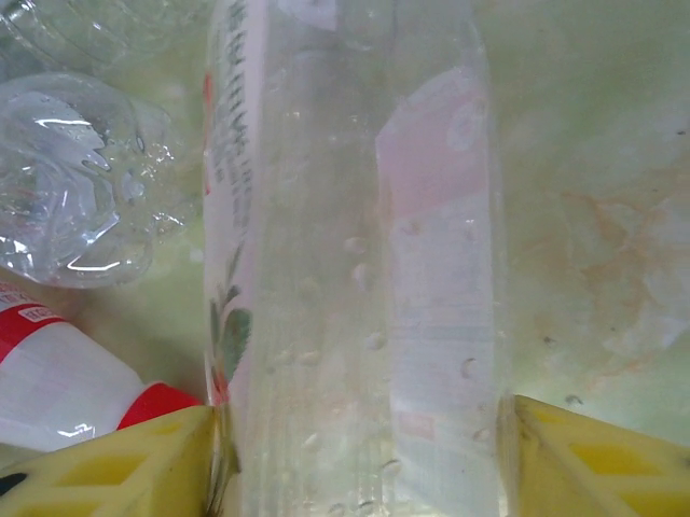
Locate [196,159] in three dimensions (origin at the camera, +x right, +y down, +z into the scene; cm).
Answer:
(-5.6, -3.7, 15.6)

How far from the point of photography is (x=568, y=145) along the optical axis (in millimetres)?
125

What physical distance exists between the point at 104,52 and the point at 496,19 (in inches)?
5.68

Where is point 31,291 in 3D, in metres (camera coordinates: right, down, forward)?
(-0.130, 0.013, 0.171)

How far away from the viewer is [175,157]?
14.3 cm

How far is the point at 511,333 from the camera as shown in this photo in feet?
0.43

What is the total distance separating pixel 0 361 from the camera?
5.30 inches

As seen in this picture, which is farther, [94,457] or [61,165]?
[61,165]

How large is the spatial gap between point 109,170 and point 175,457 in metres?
0.08

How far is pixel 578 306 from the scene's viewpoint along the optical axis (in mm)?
126

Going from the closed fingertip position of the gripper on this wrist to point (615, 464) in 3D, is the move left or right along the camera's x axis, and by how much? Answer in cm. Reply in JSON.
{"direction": "right", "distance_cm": 4.3}

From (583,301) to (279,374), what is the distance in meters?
0.10

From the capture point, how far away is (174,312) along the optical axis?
0.527ft

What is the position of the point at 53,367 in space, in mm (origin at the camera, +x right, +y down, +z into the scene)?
(-99, 36, 139)

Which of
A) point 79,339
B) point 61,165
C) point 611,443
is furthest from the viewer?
point 79,339

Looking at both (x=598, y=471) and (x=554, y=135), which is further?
(x=554, y=135)

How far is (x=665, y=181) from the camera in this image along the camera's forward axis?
4.69 inches

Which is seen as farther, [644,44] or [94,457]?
[644,44]

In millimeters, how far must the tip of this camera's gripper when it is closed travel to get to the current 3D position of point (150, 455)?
42

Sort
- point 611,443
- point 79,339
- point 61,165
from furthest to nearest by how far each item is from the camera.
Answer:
1. point 79,339
2. point 61,165
3. point 611,443

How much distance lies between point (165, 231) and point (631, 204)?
0.15 m

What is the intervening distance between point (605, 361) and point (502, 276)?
39 mm

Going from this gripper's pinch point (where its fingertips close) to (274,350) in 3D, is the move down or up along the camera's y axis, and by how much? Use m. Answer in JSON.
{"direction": "up", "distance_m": 0.019}

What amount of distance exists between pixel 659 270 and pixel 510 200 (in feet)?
0.15

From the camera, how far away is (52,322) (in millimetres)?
150

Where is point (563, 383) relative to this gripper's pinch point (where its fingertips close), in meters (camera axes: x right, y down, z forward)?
(0.064, 0.002, 0.034)

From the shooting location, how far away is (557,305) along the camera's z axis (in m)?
0.13
